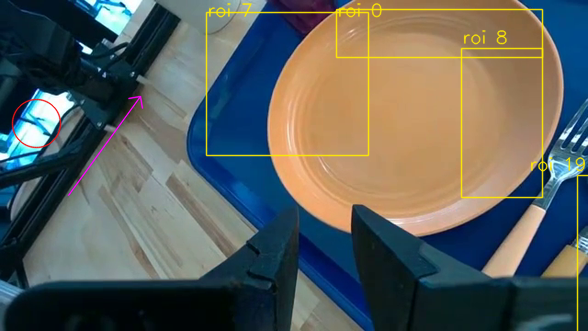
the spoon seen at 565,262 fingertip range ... 20.0 cm
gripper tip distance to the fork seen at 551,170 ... 21.4 cm
